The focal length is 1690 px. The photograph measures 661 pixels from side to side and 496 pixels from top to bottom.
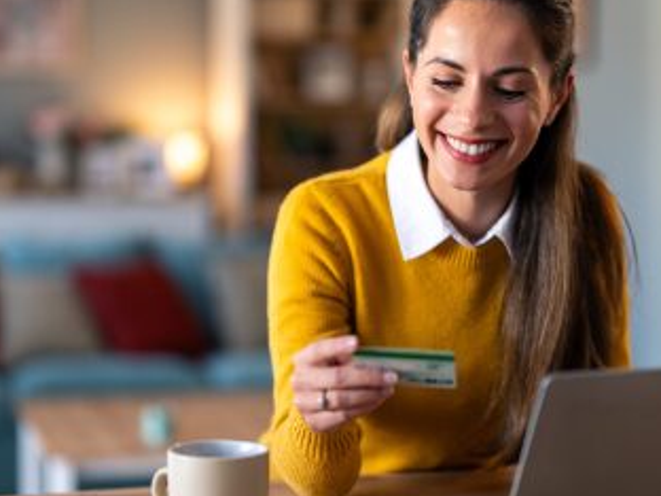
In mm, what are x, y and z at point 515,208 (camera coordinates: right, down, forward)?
(225, -48, 2045)

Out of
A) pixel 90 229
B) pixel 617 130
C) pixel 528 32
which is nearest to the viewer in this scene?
pixel 528 32

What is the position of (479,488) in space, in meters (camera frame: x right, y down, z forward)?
(0.16, 0.26, 1.80)

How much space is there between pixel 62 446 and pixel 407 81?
267 cm

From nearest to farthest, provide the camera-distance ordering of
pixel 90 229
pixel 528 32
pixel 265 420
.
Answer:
pixel 528 32
pixel 265 420
pixel 90 229

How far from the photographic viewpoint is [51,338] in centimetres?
618

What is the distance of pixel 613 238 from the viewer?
209 centimetres

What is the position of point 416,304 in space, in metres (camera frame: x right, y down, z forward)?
(0.10, 0.07, 2.06)

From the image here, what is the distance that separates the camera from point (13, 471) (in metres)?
5.67

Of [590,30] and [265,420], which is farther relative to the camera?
[590,30]

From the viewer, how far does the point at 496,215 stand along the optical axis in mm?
2064

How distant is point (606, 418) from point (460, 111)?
24.7 inches

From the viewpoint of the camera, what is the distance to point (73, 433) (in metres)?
4.67

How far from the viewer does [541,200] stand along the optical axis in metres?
2.03

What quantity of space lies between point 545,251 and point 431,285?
0.15 metres

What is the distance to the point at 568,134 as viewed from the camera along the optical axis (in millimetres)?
2051

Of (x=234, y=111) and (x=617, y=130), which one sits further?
(x=234, y=111)

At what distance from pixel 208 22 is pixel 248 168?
3.14 ft

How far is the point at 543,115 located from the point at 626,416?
655 millimetres

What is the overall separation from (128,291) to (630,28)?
7.08ft

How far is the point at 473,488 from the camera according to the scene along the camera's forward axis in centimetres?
180

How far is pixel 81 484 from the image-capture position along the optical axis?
4415 millimetres

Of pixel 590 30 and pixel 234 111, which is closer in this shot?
pixel 590 30
